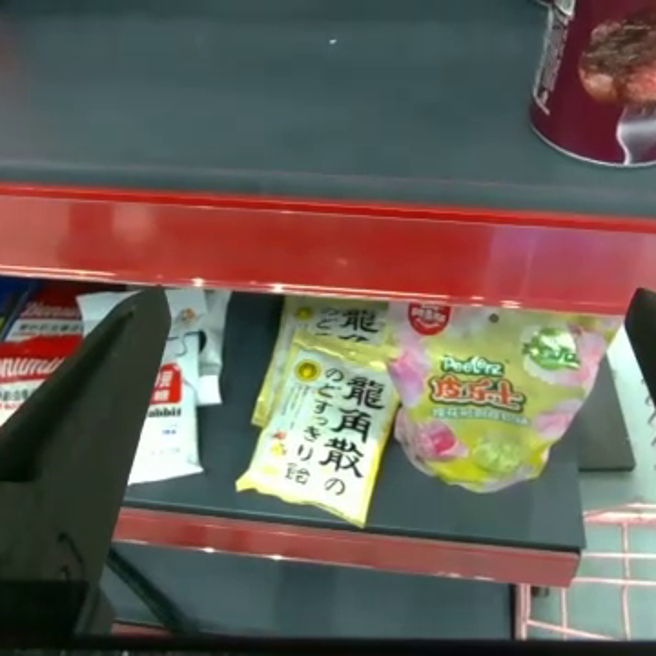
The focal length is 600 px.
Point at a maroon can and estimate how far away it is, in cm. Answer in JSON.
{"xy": [635, 73], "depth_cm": 20.8}
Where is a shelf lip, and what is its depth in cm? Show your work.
Location: (314, 237)
Edges: (324, 292), (328, 205)
Span in the image = √((328 - 324)² + (292 - 205)²) = 87 px
Physical span ≈ 3.7 cm
Depth = focal length · physical span / span in the image = 600 · 3.7 / 87 = 25.5 cm
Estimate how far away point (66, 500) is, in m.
0.082
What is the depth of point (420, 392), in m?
0.530
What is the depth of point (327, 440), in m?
0.608
